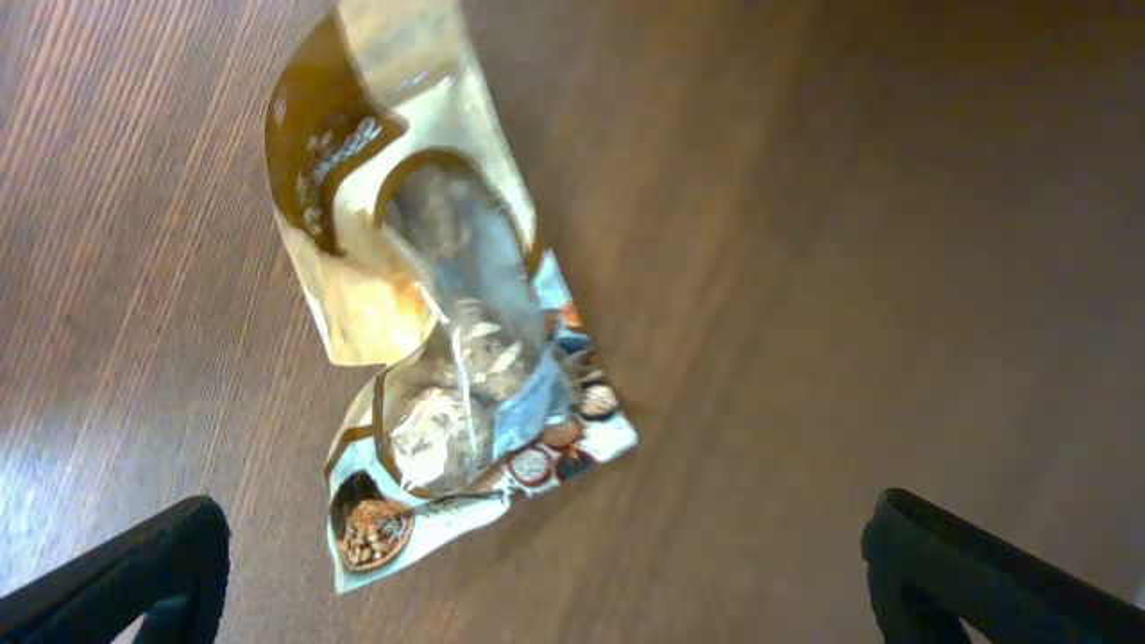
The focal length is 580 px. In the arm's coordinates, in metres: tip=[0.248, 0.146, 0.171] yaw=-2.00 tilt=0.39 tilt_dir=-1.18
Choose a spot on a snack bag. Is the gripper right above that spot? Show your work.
Snack bag: pixel (487, 417)
Spot straight below the gripper: (477, 349)
Offset right in the picture ≈ 0.004 m
Offset up in the picture ≈ -0.027 m
Picture right, in the arm's axes = (cos(yaw), sin(yaw)) = (cos(-2.00), sin(-2.00)) = (-0.416, -0.909)
Picture up, in the arm's axes = (-sin(yaw), cos(yaw)) = (0.909, -0.416)
Move = offset right * picture right + offset up * picture up = 0.004 * (-0.416, -0.909) + (-0.027) * (0.909, -0.416) = (-0.026, 0.008) m
Goal = tip + move = (0.248, 0.146) + (-0.026, 0.008) = (0.222, 0.154) m
Distance to move = sqrt((-0.026)^2 + 0.008^2) = 0.027 m
Lined up (within 0.02 m)? 0.027 >= 0.02, so no
